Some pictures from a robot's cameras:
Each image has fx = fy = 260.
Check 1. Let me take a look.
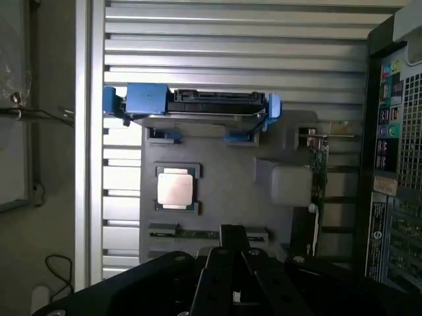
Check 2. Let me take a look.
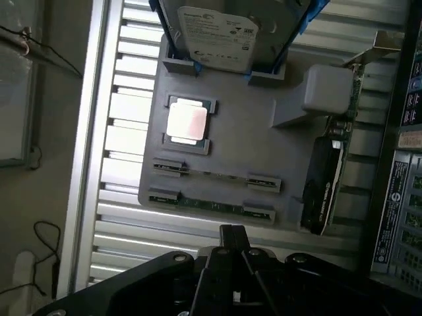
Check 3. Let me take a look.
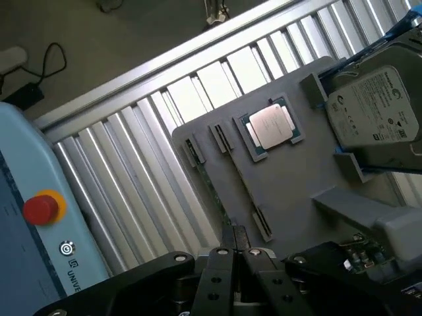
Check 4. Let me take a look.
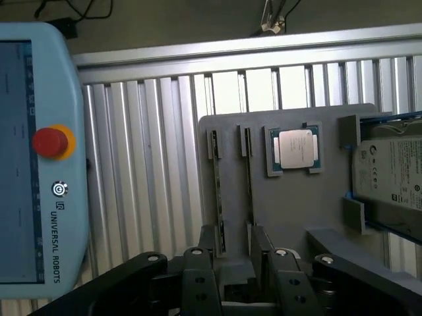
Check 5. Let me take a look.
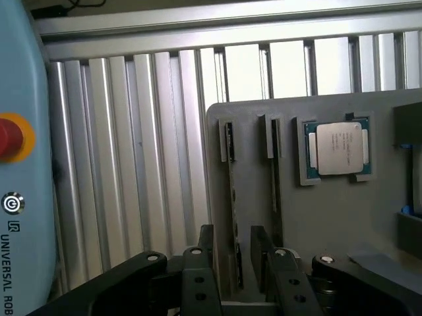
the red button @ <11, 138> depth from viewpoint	17.8 cm
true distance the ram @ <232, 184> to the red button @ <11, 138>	16.3 cm
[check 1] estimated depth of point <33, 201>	118.1 cm
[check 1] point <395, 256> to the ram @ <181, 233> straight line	25.0 cm
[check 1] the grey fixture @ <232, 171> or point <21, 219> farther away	point <21, 219>
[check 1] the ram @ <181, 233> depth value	32.9 cm
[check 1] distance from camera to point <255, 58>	32.8 cm
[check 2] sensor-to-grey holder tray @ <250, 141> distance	30.4 cm
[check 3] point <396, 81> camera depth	18.2 cm
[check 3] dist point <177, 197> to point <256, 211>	9.7 cm
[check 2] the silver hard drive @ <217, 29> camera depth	20.4 cm
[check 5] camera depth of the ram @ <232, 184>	21.1 cm
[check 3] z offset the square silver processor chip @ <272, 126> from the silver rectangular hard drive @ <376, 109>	7.5 cm
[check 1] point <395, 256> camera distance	29.0 cm
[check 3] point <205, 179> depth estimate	30.0 cm
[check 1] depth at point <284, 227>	32.5 cm
